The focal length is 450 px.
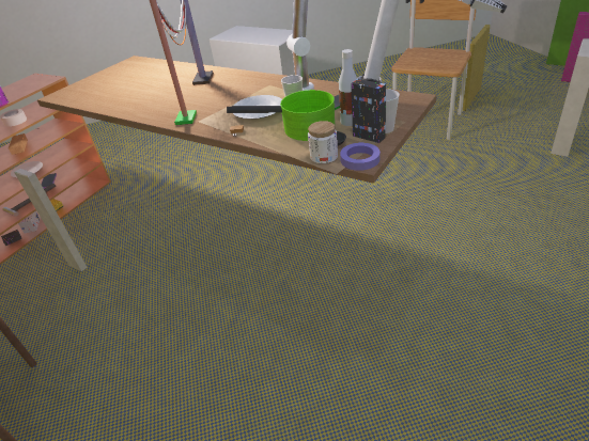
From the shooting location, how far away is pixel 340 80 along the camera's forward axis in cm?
138.0

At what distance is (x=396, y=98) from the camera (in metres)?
1.317

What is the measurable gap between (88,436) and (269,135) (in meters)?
1.270

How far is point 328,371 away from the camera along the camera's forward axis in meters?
1.760

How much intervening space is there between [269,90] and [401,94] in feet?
1.655

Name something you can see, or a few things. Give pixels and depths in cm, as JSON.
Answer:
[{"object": "pot", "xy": [297, 104], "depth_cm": 149.7}, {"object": "box", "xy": [369, 110], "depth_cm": 130.4}, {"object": "jar", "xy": [323, 142], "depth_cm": 124.2}]

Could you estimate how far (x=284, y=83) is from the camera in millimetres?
1548

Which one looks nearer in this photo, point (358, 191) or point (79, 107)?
point (79, 107)

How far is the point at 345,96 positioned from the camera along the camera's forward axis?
1.394 metres

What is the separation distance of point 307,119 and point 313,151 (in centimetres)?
14.2

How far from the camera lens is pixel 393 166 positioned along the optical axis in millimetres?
2828

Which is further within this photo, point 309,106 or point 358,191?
point 358,191

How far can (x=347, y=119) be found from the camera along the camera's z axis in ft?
4.725

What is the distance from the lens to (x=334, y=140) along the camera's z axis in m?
1.253

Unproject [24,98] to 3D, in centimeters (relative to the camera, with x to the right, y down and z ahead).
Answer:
(-142.4, -64.3, 242.4)

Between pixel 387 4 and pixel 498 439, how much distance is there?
1416 millimetres

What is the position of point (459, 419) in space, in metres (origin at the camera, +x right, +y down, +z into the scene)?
(0.570, 0.687, 1.554)
